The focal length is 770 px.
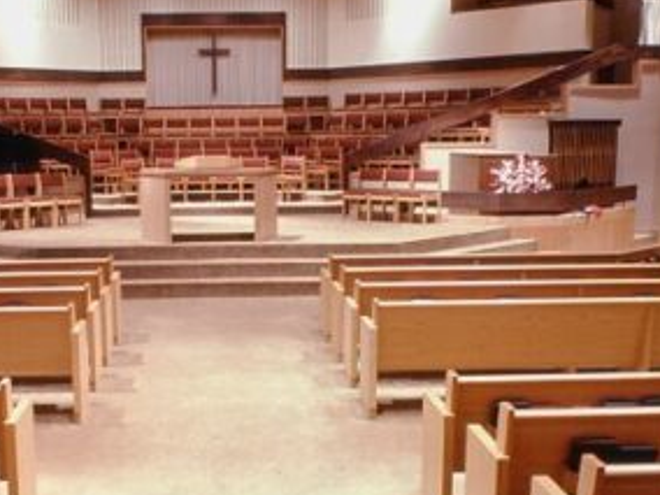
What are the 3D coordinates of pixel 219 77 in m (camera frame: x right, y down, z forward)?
(-1.99, -2.90, 12.88)

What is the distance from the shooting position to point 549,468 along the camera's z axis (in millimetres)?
2225

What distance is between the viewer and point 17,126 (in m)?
10.8

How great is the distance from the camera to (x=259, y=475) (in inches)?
117

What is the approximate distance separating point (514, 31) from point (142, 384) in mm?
8400

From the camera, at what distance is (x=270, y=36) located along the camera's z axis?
12854 mm

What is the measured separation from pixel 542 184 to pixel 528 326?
5.25 metres

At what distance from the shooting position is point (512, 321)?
140 inches

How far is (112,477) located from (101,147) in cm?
909

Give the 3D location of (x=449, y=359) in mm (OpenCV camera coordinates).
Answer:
(505, 502, 3552)

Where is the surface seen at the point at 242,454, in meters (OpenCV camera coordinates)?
(-0.39, 0.85, 3.15)

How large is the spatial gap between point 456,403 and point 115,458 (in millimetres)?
1464

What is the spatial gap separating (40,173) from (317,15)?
610cm

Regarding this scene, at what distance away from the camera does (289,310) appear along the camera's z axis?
221 inches

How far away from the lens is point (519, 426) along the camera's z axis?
218 cm

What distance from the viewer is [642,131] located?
9406 millimetres

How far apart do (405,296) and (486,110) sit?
6.04 m

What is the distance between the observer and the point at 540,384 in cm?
253
